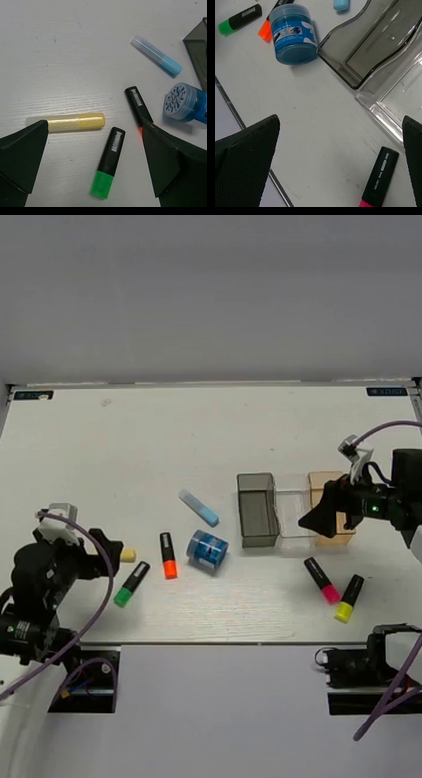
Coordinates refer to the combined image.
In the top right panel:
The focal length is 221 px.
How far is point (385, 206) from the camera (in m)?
0.283
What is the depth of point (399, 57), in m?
0.259
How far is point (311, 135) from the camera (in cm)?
34.2
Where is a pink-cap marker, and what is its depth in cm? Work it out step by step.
Location: (376, 194)
Edge pixels: (366, 184), (386, 192)
Size in the image = sqrt((386 - 366)^2 + (192 - 184)^2) = 22 px
Physical size ≈ 2.6 cm
Depth = focal length * physical size / size in the image = 221 * 2.6 / 22 = 26.1 cm
